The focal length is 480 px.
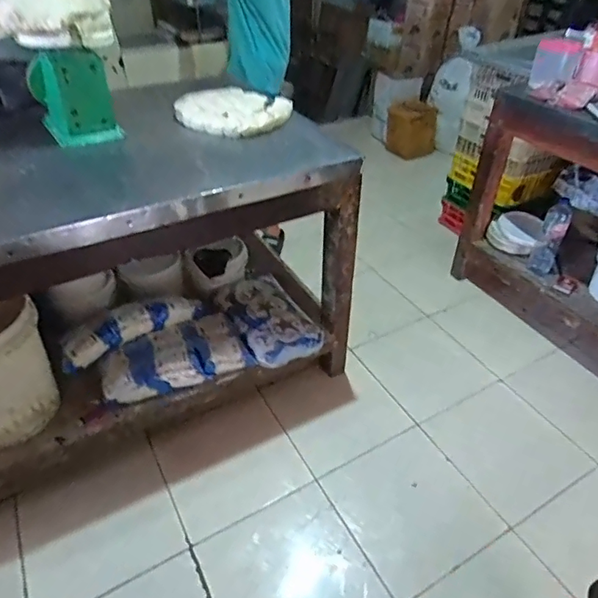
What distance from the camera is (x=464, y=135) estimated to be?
2270 millimetres

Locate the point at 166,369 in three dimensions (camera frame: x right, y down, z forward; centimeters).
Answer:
(-39.0, 20.8, 141.4)

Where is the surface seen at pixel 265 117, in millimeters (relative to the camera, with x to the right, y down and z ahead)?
(-96, -522, 1376)

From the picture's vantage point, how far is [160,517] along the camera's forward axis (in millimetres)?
1352

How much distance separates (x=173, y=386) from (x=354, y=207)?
747mm

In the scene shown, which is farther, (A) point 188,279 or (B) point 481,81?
(B) point 481,81

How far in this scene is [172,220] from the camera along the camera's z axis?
3.640ft

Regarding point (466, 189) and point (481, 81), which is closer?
point (481, 81)

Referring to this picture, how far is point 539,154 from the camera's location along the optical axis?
202.7 cm

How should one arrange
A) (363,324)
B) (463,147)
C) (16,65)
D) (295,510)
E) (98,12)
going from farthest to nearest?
(463,147) > (363,324) > (16,65) > (295,510) > (98,12)

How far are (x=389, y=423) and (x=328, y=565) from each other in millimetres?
550

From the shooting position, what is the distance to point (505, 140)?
1851 mm

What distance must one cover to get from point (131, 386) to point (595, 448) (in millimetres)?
1484

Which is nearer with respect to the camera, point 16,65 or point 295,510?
point 295,510

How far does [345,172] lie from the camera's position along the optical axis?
4.137 ft

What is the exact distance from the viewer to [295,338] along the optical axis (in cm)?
149.8

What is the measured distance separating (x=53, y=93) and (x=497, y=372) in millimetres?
1762

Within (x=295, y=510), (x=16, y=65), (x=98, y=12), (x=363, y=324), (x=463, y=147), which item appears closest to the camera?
(x=98, y=12)

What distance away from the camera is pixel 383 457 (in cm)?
149.7

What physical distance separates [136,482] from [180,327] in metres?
0.52

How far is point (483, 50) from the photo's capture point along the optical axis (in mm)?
2019

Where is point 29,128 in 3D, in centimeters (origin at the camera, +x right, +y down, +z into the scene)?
(-92.5, -58.6, 164.4)

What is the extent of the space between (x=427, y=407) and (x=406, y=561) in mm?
938
